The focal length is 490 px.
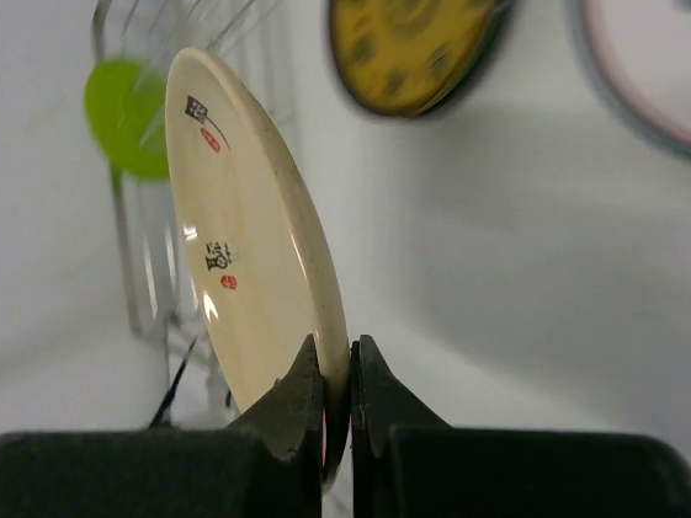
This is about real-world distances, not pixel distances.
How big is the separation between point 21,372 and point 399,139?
0.76 metres

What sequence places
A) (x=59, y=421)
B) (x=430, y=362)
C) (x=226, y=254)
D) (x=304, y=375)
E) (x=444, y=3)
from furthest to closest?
(x=59, y=421) → (x=430, y=362) → (x=444, y=3) → (x=226, y=254) → (x=304, y=375)

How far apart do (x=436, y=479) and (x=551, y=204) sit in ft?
0.81

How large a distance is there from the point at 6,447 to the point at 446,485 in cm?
3.1

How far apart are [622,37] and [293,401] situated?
220 millimetres

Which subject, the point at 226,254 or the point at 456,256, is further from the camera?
the point at 456,256

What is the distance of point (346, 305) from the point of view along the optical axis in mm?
413

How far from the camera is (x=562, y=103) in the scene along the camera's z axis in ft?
0.79

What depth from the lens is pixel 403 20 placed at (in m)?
0.30

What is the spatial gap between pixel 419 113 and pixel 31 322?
0.74 meters

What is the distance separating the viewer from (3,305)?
739mm

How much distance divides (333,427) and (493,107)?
0.22 m

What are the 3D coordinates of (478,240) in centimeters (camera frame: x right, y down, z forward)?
(7.9, -1.1, 29.2)

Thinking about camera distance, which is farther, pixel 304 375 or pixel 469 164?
pixel 469 164

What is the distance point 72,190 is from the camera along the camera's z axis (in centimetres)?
75.9

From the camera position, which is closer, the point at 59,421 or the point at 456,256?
the point at 456,256

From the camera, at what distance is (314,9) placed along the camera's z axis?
1.322 ft

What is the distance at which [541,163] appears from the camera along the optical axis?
10.02 inches

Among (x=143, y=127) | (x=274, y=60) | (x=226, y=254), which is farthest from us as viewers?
(x=143, y=127)

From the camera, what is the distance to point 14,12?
666 mm

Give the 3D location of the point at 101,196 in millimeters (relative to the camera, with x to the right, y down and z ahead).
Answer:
(-400, -102, 786)

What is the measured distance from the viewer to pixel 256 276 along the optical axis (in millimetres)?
198

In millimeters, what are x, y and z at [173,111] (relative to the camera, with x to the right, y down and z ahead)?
(-70, -60, 196)
